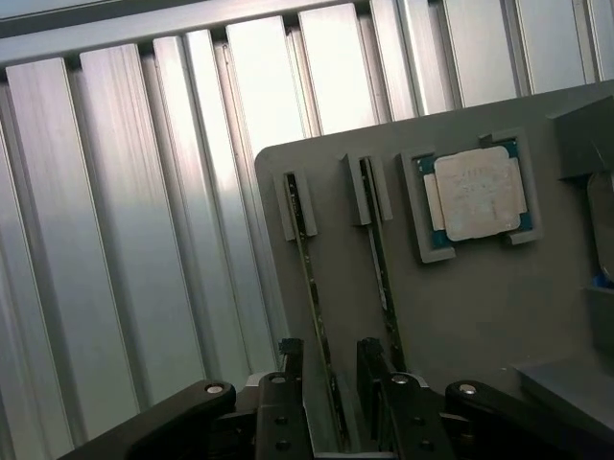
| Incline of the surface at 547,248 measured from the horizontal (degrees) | 1° |
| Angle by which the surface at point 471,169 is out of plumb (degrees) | 89° |
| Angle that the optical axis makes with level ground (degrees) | 88° |
